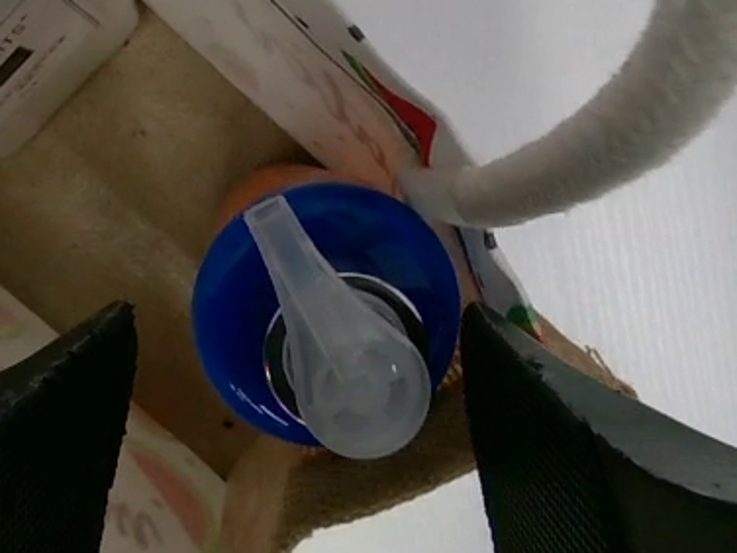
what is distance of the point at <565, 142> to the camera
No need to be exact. 9 centimeters
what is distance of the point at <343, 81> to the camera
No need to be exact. 16 centimeters
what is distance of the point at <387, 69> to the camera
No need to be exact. 13 centimeters
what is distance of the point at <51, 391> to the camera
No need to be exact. 10 centimeters
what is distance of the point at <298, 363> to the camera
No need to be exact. 11 centimeters
